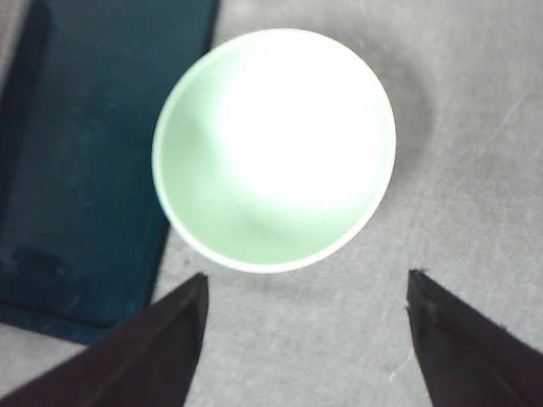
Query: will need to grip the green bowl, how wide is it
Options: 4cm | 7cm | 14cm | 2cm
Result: 14cm
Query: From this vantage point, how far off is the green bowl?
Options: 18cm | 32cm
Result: 32cm
